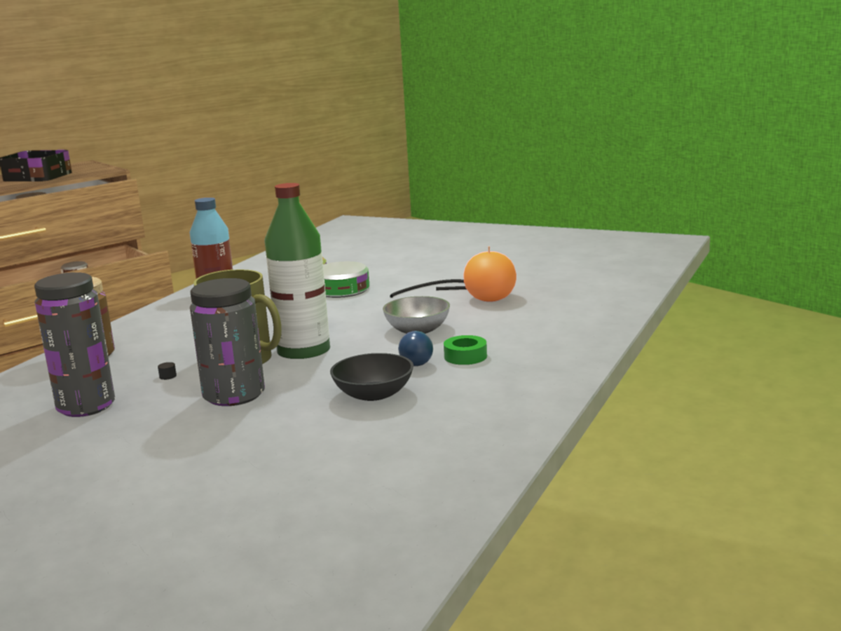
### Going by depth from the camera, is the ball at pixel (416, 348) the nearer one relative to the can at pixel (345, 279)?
Yes.

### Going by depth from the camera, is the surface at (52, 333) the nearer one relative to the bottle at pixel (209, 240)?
Yes.

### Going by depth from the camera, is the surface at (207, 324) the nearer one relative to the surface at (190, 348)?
Yes.

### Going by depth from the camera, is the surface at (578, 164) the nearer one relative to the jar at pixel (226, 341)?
No.

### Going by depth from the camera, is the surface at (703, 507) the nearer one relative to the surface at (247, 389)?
No.

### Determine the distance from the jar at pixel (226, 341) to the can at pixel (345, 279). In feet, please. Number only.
1.3

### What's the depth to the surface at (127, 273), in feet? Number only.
7.8

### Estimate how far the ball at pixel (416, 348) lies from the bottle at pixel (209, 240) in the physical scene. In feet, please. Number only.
1.4

